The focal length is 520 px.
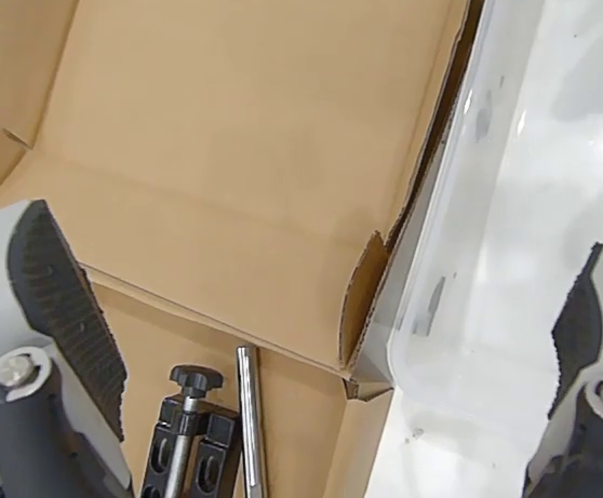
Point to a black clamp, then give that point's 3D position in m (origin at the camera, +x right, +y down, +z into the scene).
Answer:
[179,441], at (-0.077, 0.121, 0.334)

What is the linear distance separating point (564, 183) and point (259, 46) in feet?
0.661

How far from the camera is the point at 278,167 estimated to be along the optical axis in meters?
0.309

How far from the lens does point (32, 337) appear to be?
3.55 inches

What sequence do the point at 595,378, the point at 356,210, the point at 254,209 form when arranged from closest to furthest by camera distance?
the point at 595,378 → the point at 356,210 → the point at 254,209

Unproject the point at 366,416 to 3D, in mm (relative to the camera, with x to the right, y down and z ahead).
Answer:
(33, 85, 268)

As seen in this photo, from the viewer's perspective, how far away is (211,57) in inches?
13.35

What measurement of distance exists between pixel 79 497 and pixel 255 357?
0.278 metres

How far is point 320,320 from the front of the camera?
26.8 centimetres

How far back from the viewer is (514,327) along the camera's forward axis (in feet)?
0.943

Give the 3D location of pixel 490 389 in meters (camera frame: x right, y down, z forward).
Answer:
(0.105, 0.078, 0.288)

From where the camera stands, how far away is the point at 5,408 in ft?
0.259

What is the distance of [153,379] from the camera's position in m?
0.385

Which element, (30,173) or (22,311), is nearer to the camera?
(22,311)

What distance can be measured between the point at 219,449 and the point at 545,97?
0.963ft

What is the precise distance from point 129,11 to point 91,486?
0.381 m

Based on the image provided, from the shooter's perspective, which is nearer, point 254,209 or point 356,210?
point 356,210

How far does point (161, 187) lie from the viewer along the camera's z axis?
0.347 meters
